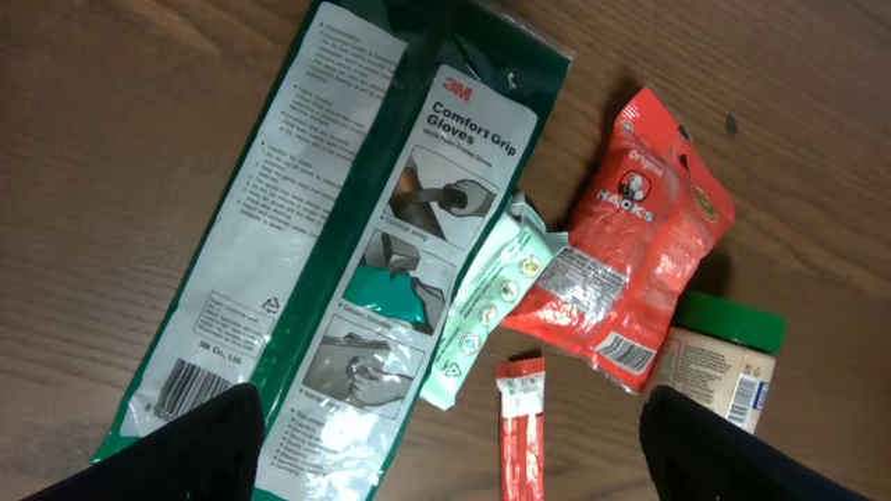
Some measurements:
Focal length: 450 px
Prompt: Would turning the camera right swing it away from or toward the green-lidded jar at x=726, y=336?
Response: toward

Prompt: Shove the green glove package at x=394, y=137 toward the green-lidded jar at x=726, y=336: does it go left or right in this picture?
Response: right

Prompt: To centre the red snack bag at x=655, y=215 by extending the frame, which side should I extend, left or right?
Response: right

